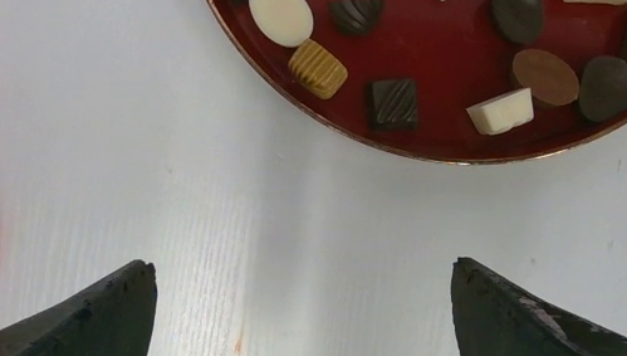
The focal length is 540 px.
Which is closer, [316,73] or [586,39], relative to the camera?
[316,73]

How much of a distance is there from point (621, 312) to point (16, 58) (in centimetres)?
36.1

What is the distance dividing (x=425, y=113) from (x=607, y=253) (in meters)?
0.12

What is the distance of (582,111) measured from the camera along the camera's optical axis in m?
0.28

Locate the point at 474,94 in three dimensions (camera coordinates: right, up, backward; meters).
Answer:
(0.087, 0.045, -0.297)

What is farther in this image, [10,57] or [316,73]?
[10,57]

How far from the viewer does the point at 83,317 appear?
99 mm

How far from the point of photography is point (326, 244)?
0.964 ft

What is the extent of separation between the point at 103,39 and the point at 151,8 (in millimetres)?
32

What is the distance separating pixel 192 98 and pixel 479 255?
0.18m

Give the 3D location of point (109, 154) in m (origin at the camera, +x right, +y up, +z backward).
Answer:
(-0.112, 0.013, -0.298)

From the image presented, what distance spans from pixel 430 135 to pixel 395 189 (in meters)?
0.04

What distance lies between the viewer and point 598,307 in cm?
29.1

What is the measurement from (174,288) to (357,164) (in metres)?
0.12

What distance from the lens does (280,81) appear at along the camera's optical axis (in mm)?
283

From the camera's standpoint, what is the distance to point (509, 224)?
29.5cm

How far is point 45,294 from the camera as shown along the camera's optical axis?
0.29 meters

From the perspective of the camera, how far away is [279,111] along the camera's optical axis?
30.1 centimetres

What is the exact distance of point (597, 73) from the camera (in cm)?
28.1

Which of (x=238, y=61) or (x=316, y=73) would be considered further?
(x=238, y=61)

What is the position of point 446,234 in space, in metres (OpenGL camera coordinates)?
(0.072, -0.031, -0.295)
